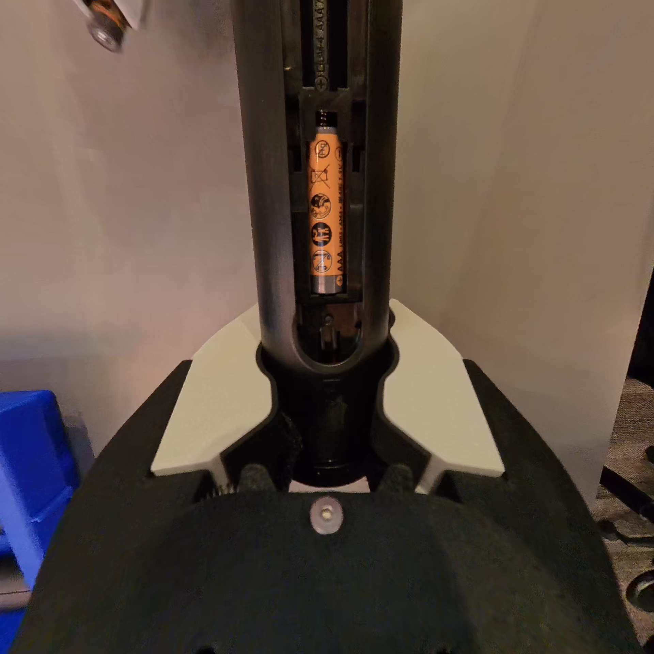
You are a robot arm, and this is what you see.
Does pixel [96, 180] or pixel [504, 341] sit farther from the camera?
pixel [504, 341]
From where this photo was taken, how far away is pixel [460, 34]? Report lengths in centimetres. Number only.
14.2
How far is pixel [588, 184] located from pixel [460, 34]? Report lengths in centimetres. Number only.
11.1
Need depth of pixel [536, 423] from the camera. Report lengths in centimetres. Number only.
20.0
What is the distance between the camera and pixel [426, 417]? Report lengths in centimetres. Number only.
7.1
depth from camera for pixel [57, 346]
Report lengths in centimetres. Number only.
17.6
What depth would a depth sensor at the camera report for pixel [588, 184]? Report lengths in centimetres. Number only.
16.2
